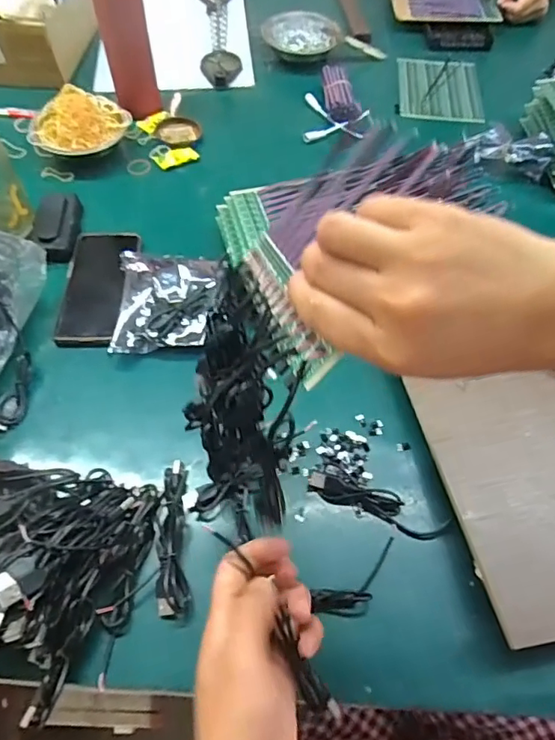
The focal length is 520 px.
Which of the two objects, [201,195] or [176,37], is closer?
[201,195]

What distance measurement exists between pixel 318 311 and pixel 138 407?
13.10 inches

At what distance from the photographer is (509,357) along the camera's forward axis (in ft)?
0.701

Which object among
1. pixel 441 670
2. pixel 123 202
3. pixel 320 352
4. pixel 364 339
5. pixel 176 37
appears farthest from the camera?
pixel 176 37

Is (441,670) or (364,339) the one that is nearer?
(364,339)

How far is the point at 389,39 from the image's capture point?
88.3 cm

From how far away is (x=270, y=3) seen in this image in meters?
0.933

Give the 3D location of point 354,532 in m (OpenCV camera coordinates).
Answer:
(0.064, 0.136, 0.437)

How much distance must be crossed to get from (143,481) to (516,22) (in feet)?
3.323

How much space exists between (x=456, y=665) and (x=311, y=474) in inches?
7.19

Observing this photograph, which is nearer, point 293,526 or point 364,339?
point 364,339

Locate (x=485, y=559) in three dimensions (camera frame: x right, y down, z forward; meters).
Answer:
(0.159, 0.145, 0.400)

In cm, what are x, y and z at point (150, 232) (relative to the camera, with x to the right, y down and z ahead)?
(-15.6, -17.0, 64.5)

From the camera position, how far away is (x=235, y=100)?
2.675 feet

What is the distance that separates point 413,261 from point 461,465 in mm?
283

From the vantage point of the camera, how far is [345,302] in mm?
227

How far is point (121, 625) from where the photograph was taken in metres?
0.395

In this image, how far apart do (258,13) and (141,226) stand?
53.9 centimetres

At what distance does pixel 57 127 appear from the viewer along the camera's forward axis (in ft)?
2.250

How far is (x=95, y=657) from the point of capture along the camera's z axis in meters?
0.381

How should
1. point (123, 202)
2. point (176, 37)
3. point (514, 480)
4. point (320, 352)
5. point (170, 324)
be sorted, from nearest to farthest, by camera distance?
point (320, 352) < point (514, 480) < point (170, 324) < point (123, 202) < point (176, 37)

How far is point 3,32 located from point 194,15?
39.6cm

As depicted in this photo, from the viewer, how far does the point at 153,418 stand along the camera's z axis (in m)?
0.512
